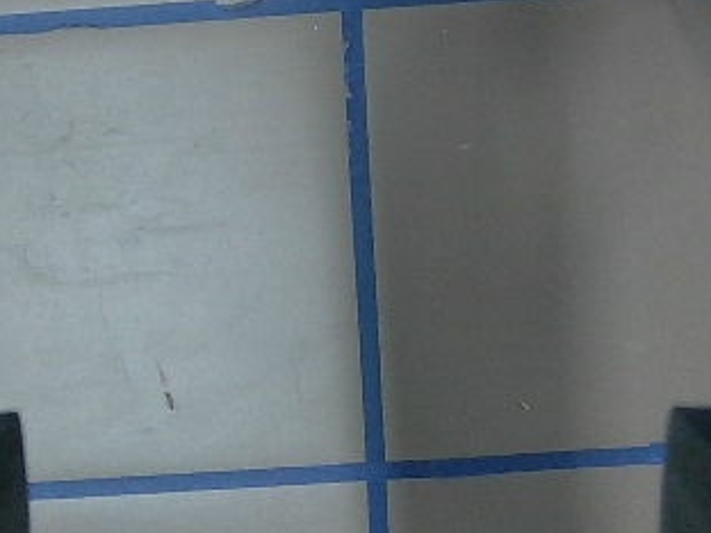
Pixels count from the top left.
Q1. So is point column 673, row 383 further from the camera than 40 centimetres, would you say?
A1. Yes.

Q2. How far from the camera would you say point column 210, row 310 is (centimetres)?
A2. Point column 210, row 310 is at a depth of 53.4 centimetres.

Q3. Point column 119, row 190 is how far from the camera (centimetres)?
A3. From the lens, point column 119, row 190 is about 51.5 centimetres away.

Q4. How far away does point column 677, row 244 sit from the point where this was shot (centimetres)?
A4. In camera coordinates, point column 677, row 244 has a depth of 53.8 centimetres.

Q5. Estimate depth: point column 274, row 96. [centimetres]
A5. Looking through the camera, point column 274, row 96 is about 50.8 centimetres away.

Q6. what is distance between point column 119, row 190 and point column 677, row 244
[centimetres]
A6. From point column 119, row 190 to point column 677, row 244 it is 27.5 centimetres.

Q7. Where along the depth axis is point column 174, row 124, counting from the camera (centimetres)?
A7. Point column 174, row 124 is at a depth of 50.8 centimetres.

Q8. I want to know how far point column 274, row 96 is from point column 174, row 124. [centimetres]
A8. The distance of point column 274, row 96 from point column 174, row 124 is about 5.0 centimetres.

